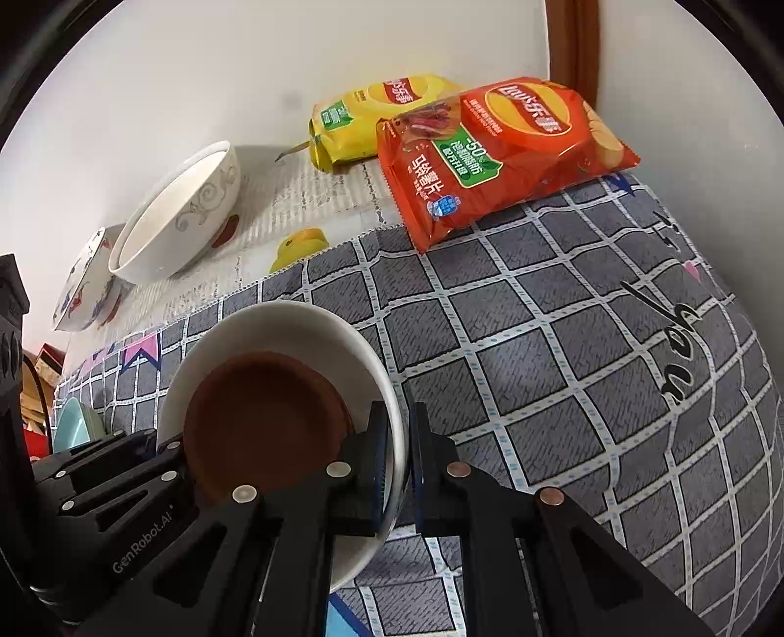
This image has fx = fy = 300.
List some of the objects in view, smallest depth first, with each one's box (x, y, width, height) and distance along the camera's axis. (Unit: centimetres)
brown bowl: [184, 351, 169, 151], 11.2 cm
red chip bag: [377, 77, 262, 175], 16.0 cm
yellow chip bag: [309, 75, 152, 97], 22.3 cm

